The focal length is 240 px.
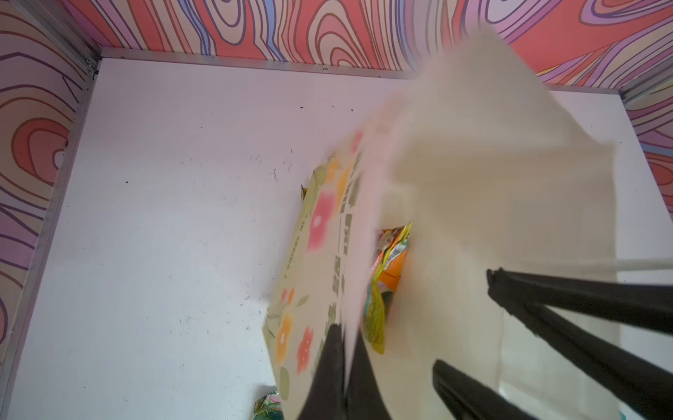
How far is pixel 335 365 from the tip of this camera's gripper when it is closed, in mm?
24

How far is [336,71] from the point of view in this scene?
49.0 centimetres

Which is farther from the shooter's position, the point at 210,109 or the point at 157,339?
the point at 210,109

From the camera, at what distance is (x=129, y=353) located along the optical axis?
31.2cm

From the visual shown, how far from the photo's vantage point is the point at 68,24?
0.393 metres

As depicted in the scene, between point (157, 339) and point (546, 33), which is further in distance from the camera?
point (546, 33)

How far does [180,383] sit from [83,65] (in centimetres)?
54.1

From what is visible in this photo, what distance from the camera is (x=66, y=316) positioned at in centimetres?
31.5

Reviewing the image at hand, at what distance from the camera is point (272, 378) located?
32.4 cm

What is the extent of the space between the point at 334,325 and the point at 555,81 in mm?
780

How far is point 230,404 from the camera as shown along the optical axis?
12.24 inches

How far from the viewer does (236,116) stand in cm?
42.4

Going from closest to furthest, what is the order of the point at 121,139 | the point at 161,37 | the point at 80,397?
the point at 80,397, the point at 121,139, the point at 161,37

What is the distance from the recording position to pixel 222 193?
0.384 m

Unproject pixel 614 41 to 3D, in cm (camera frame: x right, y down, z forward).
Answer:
(56.4, -31.7, 48.0)

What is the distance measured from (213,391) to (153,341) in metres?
0.105

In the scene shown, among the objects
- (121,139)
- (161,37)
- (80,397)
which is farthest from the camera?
(161,37)

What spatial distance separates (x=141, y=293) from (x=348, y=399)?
39.7 centimetres

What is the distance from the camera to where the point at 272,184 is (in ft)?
1.304

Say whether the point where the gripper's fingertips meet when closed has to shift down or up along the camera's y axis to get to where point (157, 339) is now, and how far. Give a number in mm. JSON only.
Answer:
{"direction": "down", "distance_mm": 119}

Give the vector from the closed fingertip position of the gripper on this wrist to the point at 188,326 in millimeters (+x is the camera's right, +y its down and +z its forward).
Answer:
(-210, 106, 234)

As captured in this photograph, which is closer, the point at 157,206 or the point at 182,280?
the point at 182,280

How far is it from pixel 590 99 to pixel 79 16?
1.040 metres

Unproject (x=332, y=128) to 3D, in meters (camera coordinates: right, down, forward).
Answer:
(-0.012, -0.137, 0.442)

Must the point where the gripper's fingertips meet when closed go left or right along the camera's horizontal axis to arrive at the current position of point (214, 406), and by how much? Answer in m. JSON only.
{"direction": "left", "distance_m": 0.163}

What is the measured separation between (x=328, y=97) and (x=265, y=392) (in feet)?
1.525

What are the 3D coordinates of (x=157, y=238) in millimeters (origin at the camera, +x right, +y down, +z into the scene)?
(-273, 45, 354)
